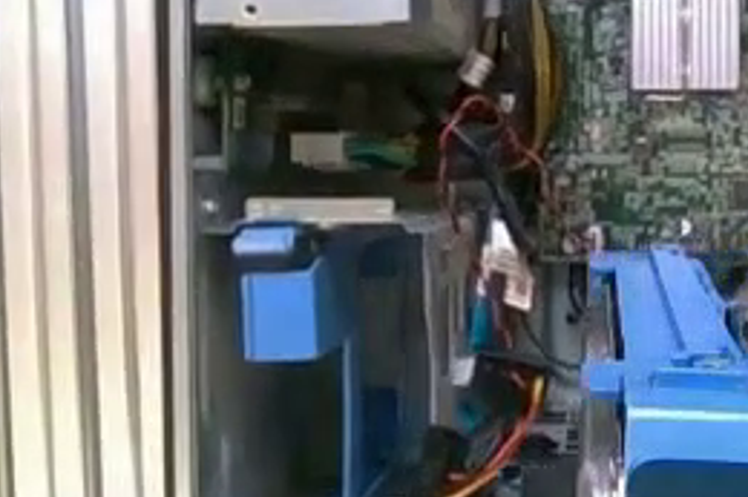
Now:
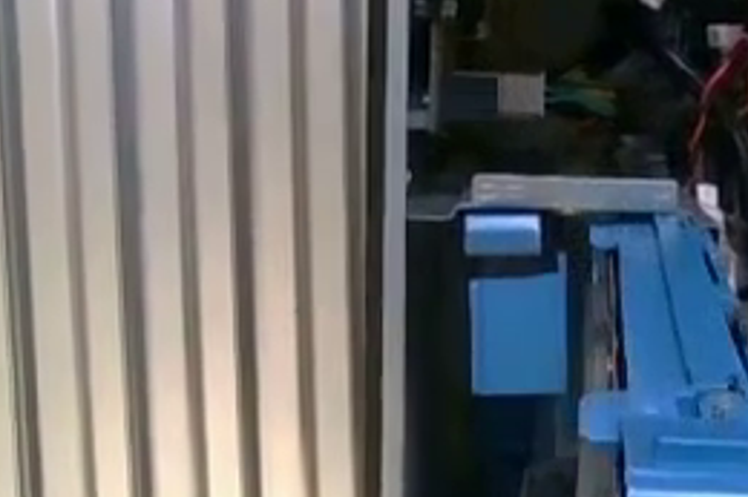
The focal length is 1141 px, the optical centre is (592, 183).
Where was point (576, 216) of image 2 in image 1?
[331, 228]
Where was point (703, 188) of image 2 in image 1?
[496, 224]
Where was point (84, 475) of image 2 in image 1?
[45, 478]
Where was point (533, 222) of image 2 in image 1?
[290, 231]
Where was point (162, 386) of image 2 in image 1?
[106, 403]
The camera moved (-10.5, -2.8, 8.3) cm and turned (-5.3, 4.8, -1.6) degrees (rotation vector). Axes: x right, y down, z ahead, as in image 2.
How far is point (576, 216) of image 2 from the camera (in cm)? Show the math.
In image 1: (331, 228)
Lens distortion: small
With the camera's turn undone = (331, 228) rotated by (5.3, -4.8, 1.6) degrees = (228, 113)
Parallax in x = 228 - 576 = -348 px
Pixels from centre = 228 - 592 = -364 px
Depth = (focal length · move right - pixels from centre · move ahead) / parallax = (1141 · (-10.5) - (-364) · 8.3) / (-348) = (-11980.5 - (-3021.2)) / (-348) = -8959.3 / (-348) = 25.7 cm
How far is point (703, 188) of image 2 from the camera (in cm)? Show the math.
In image 1: (496, 224)
Lens distortion: small
With the camera's turn undone = (496, 224) rotated by (5.3, -4.8, 1.6) degrees = (399, 114)
Parallax in x = 399 - 703 = -304 px
Pixels from centre = 399 - 592 = -193 px
Depth = (focal length · move right - pixels from centre · move ahead) / parallax = (1141 · (-10.5) - (-193) · 8.3) / (-304) = (-11980.5 - (-1601.9)) / (-304) = -10378.6 / (-304) = 34.1 cm
